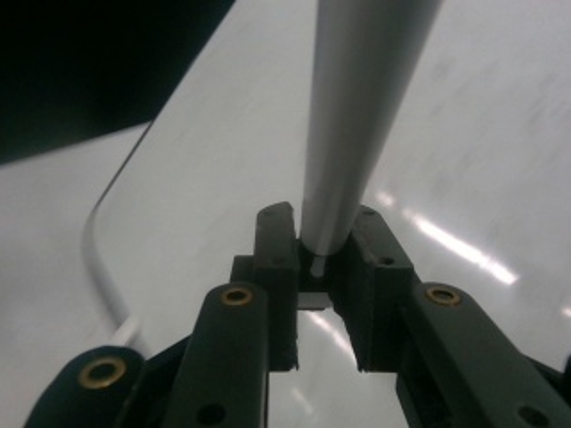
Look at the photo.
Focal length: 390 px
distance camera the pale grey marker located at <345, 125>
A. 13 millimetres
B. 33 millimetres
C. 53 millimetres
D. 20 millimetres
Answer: C
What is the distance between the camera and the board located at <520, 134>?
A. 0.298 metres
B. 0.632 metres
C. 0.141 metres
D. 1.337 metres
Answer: C
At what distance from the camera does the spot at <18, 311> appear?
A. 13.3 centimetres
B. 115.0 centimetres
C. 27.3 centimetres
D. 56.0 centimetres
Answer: C
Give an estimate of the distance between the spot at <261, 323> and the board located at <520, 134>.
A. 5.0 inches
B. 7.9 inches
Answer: A
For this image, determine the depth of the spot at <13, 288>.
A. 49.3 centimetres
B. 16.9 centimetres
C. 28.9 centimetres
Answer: C
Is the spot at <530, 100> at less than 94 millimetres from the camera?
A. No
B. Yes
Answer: A
